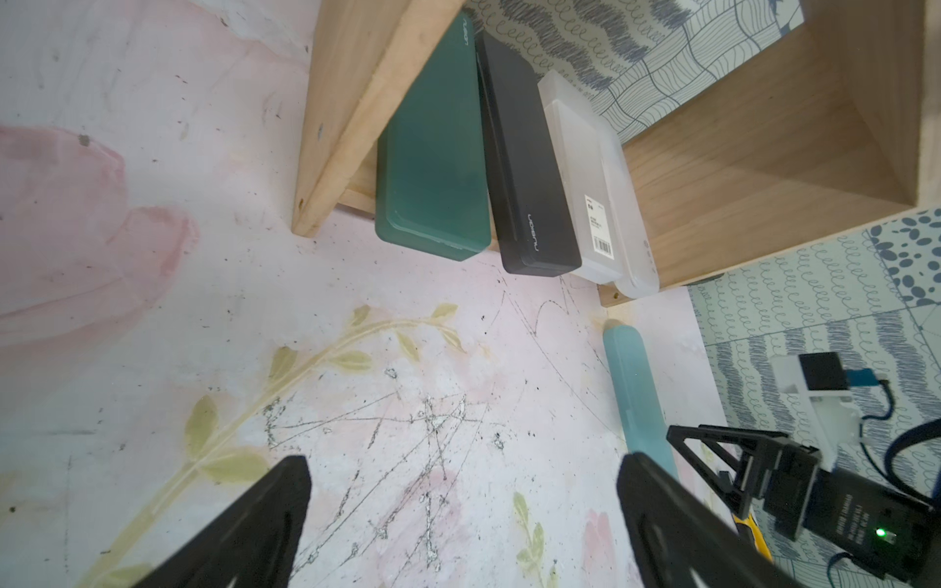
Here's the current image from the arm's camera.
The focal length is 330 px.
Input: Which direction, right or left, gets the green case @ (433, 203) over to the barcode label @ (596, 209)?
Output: Right.
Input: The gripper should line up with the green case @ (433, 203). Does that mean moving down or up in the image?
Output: Up.
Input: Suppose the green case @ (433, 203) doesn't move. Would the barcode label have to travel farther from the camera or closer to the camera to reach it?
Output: Closer.
